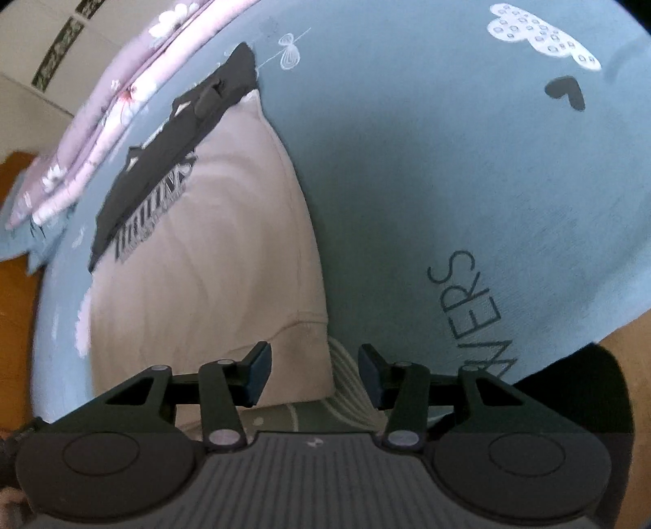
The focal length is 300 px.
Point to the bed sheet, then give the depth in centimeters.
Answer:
(448, 183), 16.9 centimeters

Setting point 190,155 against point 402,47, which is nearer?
point 402,47

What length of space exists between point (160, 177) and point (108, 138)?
71.3cm

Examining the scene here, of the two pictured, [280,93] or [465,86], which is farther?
[280,93]

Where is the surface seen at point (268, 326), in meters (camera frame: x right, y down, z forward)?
(-0.031, 0.032, 0.203)

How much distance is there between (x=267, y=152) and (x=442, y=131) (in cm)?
15.7

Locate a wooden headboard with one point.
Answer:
(16, 293)

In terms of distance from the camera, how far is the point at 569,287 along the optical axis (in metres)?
0.117

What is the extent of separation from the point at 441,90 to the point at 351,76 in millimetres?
98

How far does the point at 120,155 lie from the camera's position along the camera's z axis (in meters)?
0.679

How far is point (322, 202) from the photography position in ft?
0.711

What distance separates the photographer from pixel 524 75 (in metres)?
0.149

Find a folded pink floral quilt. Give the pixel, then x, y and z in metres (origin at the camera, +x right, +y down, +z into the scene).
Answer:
[122,94], at (-0.615, -0.592, 0.686)

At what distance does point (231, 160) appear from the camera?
29.4cm

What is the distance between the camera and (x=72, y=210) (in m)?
0.950

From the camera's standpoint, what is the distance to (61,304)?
66.2 cm

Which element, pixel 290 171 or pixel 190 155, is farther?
pixel 190 155

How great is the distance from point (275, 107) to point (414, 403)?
314mm

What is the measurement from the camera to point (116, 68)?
0.609 metres

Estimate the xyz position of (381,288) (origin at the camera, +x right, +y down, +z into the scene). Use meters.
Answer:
(0.039, 0.006, 0.176)
